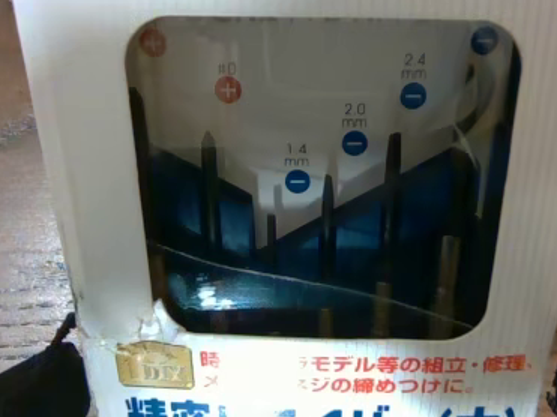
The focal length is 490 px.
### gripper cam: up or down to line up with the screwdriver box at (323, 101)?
up

